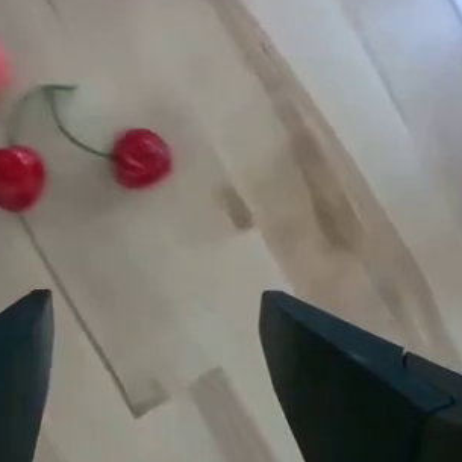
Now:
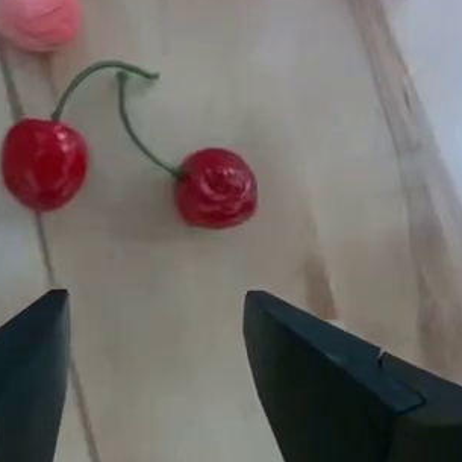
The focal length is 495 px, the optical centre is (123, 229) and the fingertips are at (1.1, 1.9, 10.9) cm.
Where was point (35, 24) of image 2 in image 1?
out of view
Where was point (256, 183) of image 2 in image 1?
[168, 146]
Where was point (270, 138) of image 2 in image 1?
[172, 106]
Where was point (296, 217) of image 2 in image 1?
[204, 160]
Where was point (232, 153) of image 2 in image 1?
[144, 130]
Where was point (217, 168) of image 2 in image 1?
[137, 144]
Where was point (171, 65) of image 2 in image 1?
[84, 74]
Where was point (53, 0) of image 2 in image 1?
out of view
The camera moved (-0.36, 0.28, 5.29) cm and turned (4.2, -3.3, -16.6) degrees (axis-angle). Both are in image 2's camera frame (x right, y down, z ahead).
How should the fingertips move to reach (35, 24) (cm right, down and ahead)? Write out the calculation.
Match in image 1: out of view, so can't triangulate
Depth by eye ≈ 13.8 cm
Right of the camera = (x − centre x) × depth ÷ focal length = (35 − 123) × 13.8 ÷ 495 = -2.5 cm
Down from the camera = (y − centre y) × depth ÷ focal length = (24 − 229) × 13.8 ÷ 495 = -5.7 cm
From the fingertips = (right, down, depth) − fingertips = (-2.5, -5.7, 13.8) − (1.1, 1.9, 10.9) = (-3.6, -7.6, 2.9) cm
Between the fingers? no
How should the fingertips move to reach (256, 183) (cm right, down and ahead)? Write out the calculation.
Match in image 1: (168, 146)
Lens distortion: small
With the camera's turn undone = (168, 146) rotated by (-4.2, 3.3, 16.6) degrees = (213, 202)
Parallax in x = 213 − 256 = -43 px
Pixels from centre = 213 − 123 = 90 px
Depth = (focal length × move right − pixels from centre × move ahead) ÷ parallax = (495 × (-0.36) − 90 × 5.29) ÷ (-43) = (-178.2 − 476.1) ÷ (-43) = -654.3 ÷ (-43) = 15.2 cm
Right of the camera = (x − centre x) × depth ÷ focal length = (256 − 123) × 15.2 ÷ 495 = 4.1 cm
Down from the camera = (y − centre y) × depth ÷ focal length = (183 − 229) × 15.2 ÷ 495 = -1.4 cm
From the fingertips = (right, down, depth) − fingertips = (4.1, -1.4, 15.2) − (1.1, 1.9, 10.9) = (3.0, -3.3, 4.3) cm
Between the fingers? no
